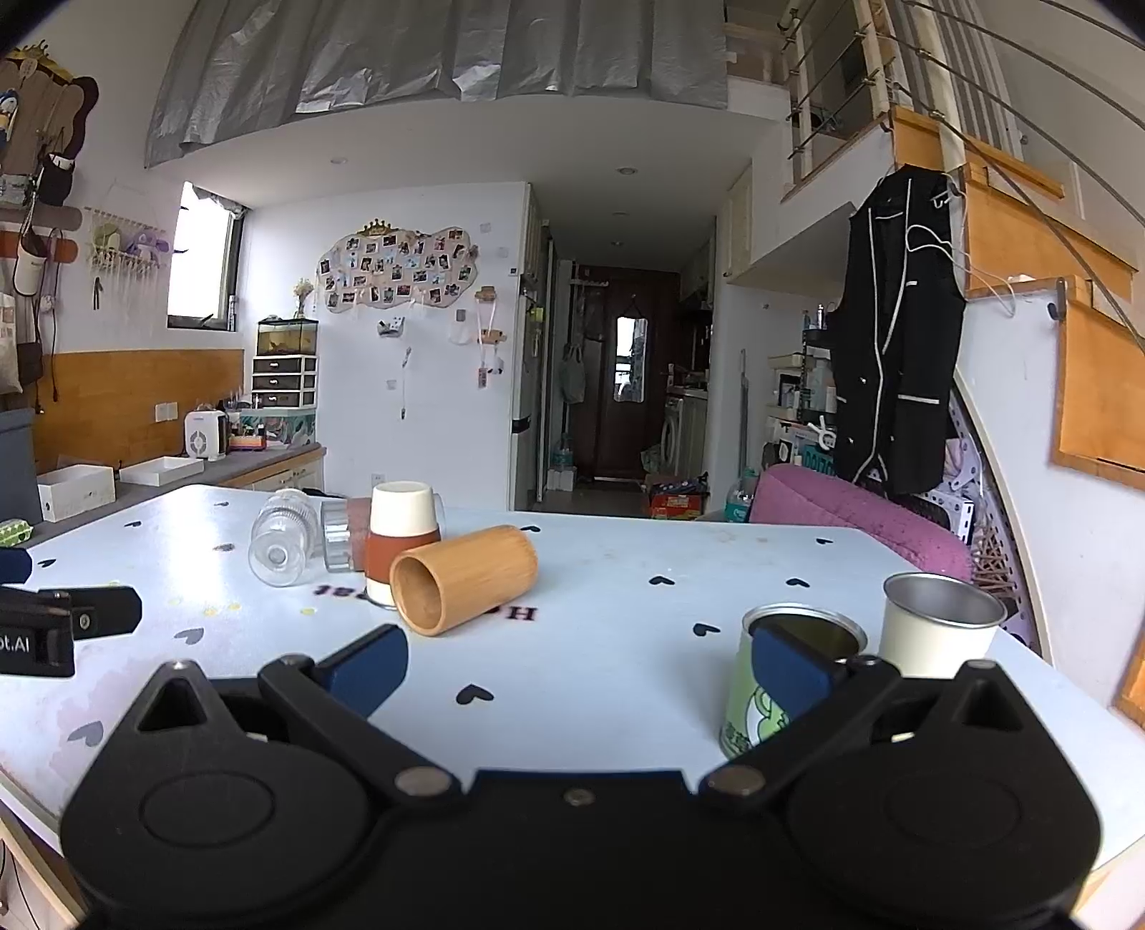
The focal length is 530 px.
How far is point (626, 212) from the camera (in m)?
2.735
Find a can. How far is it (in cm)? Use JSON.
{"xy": [753, 718], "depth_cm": 25.3}
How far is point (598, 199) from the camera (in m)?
2.529
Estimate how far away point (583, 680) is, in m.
0.350
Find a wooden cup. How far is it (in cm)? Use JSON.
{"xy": [443, 586], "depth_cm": 37.3}
